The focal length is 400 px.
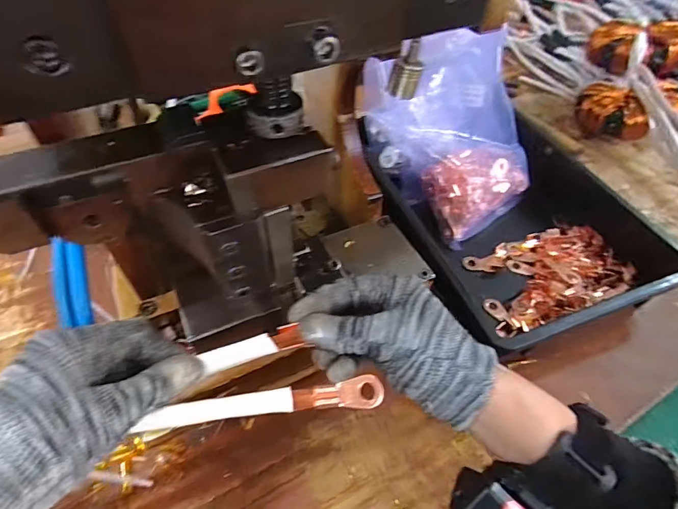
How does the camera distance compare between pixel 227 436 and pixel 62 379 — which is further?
pixel 227 436

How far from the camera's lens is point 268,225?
224 mm

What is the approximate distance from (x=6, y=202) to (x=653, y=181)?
0.712 metres

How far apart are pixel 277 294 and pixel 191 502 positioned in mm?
181

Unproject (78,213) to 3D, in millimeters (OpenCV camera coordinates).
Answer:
(-139, -22, 214)

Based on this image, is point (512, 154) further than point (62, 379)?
Yes

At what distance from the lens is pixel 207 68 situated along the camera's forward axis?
6.23 inches

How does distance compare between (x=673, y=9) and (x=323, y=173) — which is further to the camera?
(x=673, y=9)

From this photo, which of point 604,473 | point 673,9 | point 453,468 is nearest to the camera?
point 604,473

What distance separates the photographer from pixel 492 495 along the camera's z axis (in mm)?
243

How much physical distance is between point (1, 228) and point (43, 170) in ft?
0.114

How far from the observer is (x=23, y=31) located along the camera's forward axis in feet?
0.412

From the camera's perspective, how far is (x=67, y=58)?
0.440 ft

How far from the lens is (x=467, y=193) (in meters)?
0.465

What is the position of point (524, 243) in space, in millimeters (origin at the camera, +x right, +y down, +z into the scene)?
(227, -14, 492)

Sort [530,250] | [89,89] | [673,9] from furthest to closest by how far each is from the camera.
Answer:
[673,9] → [530,250] → [89,89]

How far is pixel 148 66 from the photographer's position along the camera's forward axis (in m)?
0.147

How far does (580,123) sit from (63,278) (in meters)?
0.723

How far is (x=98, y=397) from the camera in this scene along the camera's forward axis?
7.49 inches

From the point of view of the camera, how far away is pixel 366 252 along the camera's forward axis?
14.65 inches

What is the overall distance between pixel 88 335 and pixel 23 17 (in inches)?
5.52

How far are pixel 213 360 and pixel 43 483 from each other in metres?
0.094

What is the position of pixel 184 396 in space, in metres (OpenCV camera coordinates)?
(-0.120, 0.110, 0.313)
